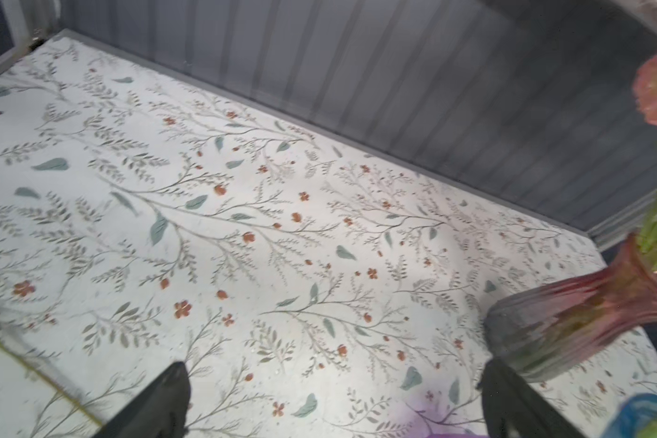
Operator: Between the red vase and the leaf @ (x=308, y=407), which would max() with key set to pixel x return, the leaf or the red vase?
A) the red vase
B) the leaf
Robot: A)
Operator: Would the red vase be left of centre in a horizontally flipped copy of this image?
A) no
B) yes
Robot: B)
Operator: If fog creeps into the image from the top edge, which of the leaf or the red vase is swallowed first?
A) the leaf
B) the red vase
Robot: B)
